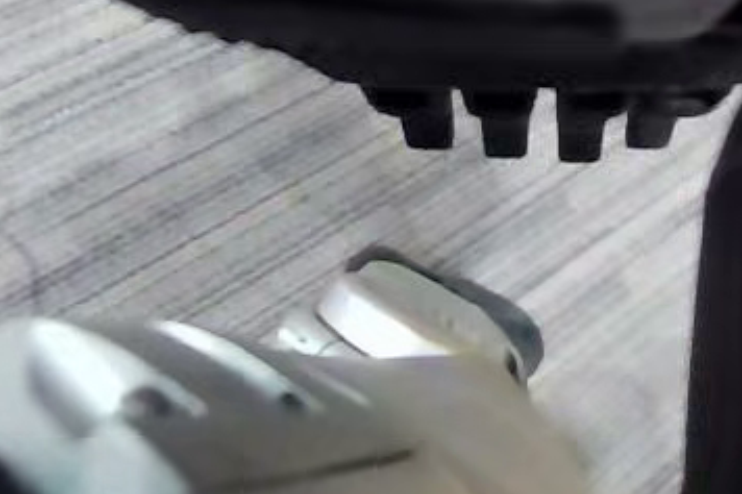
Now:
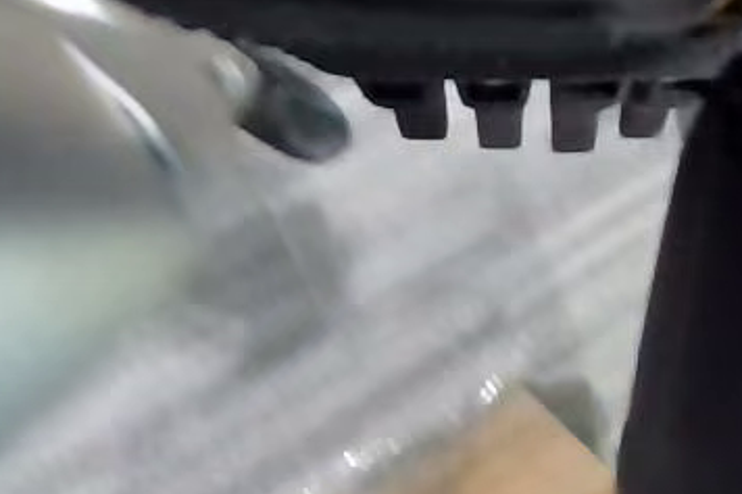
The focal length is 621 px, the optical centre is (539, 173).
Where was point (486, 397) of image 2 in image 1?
out of view
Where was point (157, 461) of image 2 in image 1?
out of view
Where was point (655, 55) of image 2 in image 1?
on the gripper
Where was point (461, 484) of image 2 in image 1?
out of view
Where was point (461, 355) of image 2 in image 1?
out of view
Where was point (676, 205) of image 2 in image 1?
on the gripper
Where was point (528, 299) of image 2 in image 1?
out of view
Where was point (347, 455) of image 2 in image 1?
out of view
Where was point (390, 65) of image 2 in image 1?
on the gripper
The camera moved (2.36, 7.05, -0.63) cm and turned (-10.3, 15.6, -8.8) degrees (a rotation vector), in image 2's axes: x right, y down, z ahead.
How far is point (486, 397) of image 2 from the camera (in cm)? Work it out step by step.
Same point in image 1: out of view, so can't triangulate
Depth: about 74.2 cm
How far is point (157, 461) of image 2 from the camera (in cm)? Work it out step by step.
Same point in image 1: out of view, so can't triangulate
Depth: about 62.0 cm
